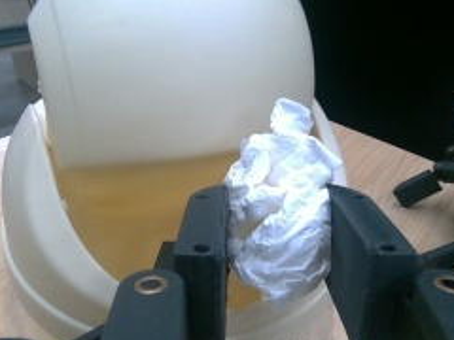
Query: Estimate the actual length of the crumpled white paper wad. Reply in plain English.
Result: Tip to tip, the crumpled white paper wad measures about 0.050 meters.
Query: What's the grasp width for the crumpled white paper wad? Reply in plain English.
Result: In reality, the crumpled white paper wad is 0.024 meters wide.
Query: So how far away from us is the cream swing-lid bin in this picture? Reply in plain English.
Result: Measured from the camera, the cream swing-lid bin is 0.118 meters away.
